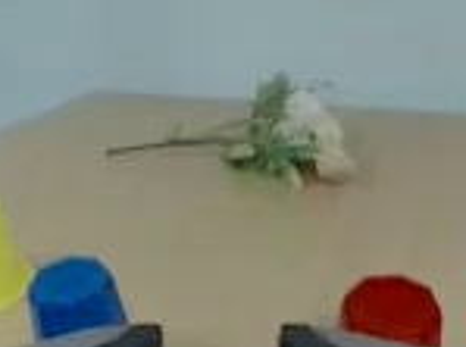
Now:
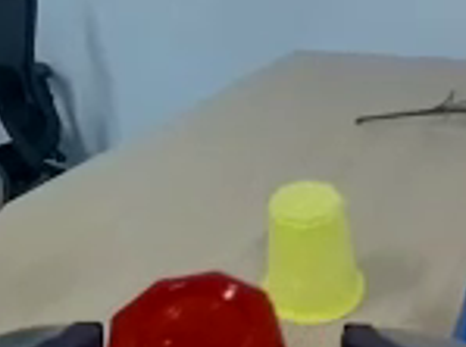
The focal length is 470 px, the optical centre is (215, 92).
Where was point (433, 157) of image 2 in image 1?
[152, 184]
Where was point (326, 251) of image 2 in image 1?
out of view
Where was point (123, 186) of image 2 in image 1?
out of view
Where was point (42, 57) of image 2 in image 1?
out of view
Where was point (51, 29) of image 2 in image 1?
out of view
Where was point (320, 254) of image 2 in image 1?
out of view
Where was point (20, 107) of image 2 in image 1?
out of view
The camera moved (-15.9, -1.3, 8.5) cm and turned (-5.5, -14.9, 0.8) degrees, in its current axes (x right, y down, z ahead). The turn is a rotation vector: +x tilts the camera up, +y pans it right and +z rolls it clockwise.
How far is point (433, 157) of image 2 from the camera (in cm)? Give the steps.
In image 1: (152, 184)
Lens distortion: too large to triangulate
Depth: about 47.2 cm
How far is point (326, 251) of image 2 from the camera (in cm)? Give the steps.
In image 1: out of view, so can't triangulate
Depth: about 29.2 cm
